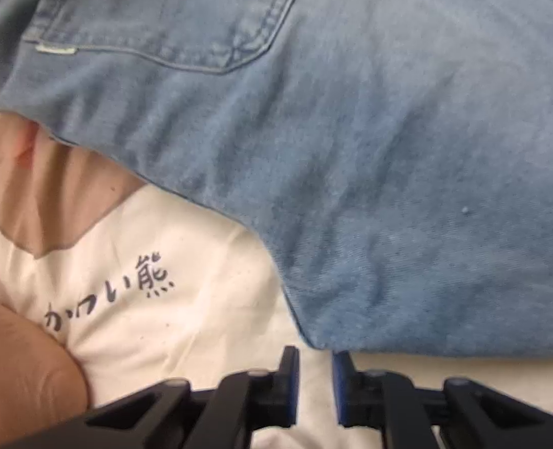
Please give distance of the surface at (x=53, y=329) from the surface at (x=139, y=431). 175 mm
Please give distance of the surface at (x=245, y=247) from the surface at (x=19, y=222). 160 mm
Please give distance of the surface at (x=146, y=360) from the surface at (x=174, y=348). 20 mm
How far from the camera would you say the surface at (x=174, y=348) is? 186 mm
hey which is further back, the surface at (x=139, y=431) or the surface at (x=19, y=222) The surface at (x=19, y=222)
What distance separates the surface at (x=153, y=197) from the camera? 194 mm
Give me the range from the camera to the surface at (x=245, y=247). 186 mm
